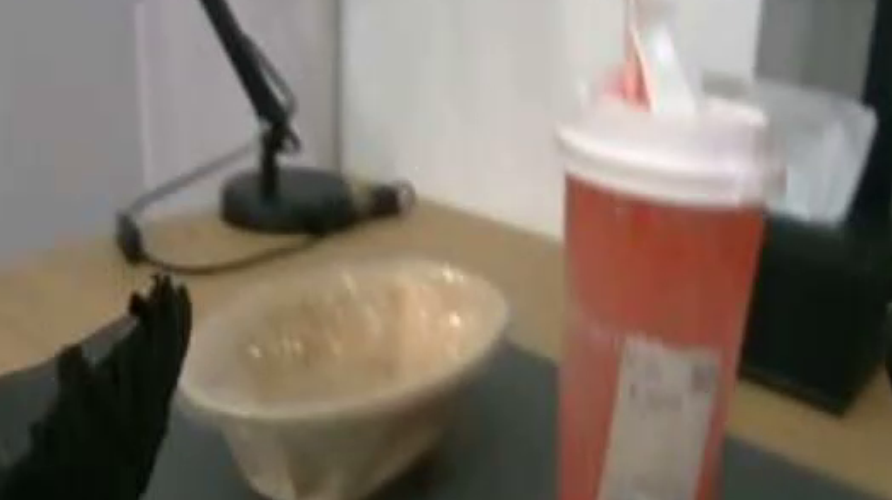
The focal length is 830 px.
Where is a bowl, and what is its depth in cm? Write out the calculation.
Pixel: (329, 373)
Endpoints: (290, 275), (420, 458)
Apparent size = sqrt((420 - 290)**2 + (458 - 275)**2) = 224 px
Actual size ~ 13.0 cm
Distance from the camera = focal length * actual size / apparent size = 830 * 13.0 / 224 = 48.2 cm
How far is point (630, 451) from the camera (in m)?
0.321
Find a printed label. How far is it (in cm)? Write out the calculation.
Pixel: (669, 390)
Endpoints: (610, 428), (703, 443)
Apparent size = sqrt((703 - 610)**2 + (443 - 428)**2) = 94 px
Actual size ~ 3.7 cm
Distance from the camera = focal length * actual size / apparent size = 830 * 3.7 / 94 = 32.7 cm
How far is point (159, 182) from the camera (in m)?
1.300
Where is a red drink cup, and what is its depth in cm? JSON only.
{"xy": [664, 194], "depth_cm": 28.8}
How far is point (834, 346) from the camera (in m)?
0.591
